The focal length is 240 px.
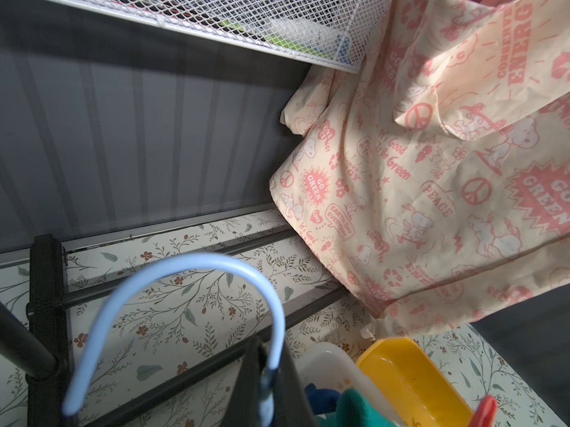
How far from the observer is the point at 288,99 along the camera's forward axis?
0.471 meters

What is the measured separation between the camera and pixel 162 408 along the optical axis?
0.292 m

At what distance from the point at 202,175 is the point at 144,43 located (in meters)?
0.231

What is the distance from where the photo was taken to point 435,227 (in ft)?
1.150

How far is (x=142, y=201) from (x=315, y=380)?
40.9cm

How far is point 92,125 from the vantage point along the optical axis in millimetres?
310

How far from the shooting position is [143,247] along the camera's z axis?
426mm

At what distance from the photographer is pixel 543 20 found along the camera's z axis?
0.216 meters

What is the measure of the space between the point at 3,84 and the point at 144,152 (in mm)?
165

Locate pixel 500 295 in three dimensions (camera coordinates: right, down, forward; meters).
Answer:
(0.235, 0.084, 0.283)

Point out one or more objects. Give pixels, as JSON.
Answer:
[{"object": "light-blue hanger", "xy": [200, 261]}]

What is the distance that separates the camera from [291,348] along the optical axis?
407 millimetres

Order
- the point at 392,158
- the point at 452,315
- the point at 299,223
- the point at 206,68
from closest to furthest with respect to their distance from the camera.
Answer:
the point at 452,315
the point at 206,68
the point at 392,158
the point at 299,223

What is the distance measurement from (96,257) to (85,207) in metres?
0.083

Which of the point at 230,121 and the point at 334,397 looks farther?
the point at 230,121

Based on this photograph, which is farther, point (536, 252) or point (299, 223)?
point (299, 223)

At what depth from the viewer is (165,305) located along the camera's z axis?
375mm

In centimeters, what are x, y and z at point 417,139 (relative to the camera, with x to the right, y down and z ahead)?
(18.7, -9.9, 35.8)
